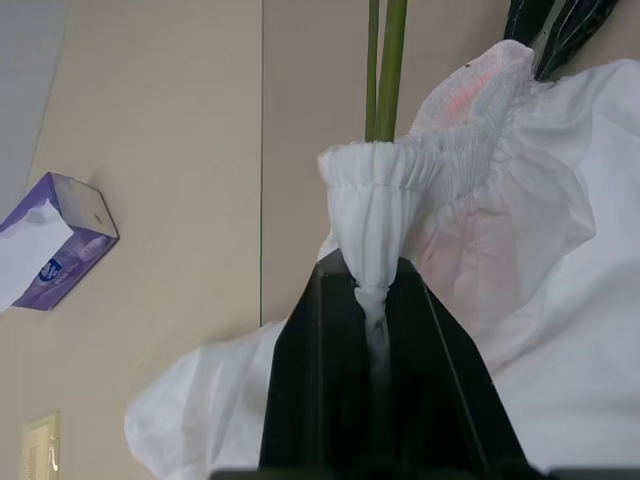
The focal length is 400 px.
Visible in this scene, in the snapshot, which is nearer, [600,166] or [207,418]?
[600,166]

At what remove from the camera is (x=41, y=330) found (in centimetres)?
42.2

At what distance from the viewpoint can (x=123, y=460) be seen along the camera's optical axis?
31.8 centimetres

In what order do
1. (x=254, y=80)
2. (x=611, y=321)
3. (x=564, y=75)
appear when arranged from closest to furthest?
1. (x=611, y=321)
2. (x=564, y=75)
3. (x=254, y=80)

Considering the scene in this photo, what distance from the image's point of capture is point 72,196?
1.332 ft

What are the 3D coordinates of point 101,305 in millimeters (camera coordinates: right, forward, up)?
(-221, 393, -65)

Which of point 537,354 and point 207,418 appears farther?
point 207,418

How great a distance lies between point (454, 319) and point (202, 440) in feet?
0.88

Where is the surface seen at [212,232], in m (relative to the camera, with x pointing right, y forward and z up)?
(-0.097, 0.354, 0.008)

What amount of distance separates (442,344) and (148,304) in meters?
0.35

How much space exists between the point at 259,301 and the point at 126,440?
0.17 m

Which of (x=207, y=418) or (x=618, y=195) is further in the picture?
(x=207, y=418)

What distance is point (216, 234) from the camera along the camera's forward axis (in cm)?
35.1

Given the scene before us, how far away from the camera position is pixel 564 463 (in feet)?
0.64

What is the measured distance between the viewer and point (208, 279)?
1.104 ft

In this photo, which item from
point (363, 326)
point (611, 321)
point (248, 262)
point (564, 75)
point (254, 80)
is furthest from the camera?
point (254, 80)

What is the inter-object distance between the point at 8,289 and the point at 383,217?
440 millimetres

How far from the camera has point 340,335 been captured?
6.2 centimetres

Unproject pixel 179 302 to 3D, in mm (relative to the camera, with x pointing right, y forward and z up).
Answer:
(-124, 344, -54)

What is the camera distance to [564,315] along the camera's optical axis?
0.20m

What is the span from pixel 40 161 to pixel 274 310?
0.46 metres

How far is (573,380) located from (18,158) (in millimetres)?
641

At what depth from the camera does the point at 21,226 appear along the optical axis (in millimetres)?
379
